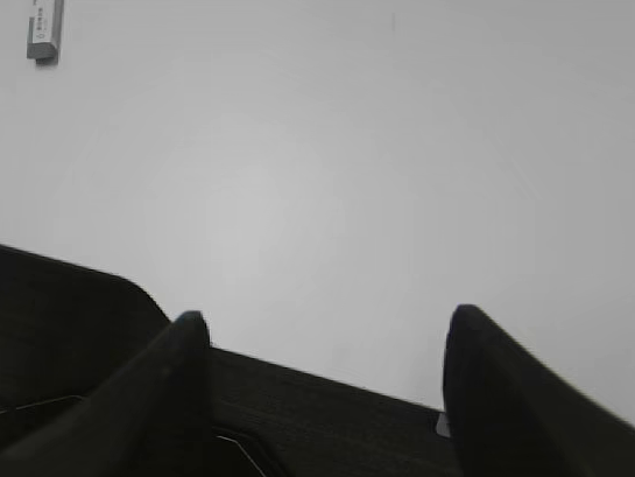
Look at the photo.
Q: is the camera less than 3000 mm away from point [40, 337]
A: yes
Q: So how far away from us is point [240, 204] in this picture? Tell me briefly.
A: The camera is 343 mm from point [240, 204].
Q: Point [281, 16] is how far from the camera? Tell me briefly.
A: Depth: 383 mm.
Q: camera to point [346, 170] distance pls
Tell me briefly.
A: Around 346 mm.
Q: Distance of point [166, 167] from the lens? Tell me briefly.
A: The camera is 353 mm from point [166, 167].
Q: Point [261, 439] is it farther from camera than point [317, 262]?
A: yes
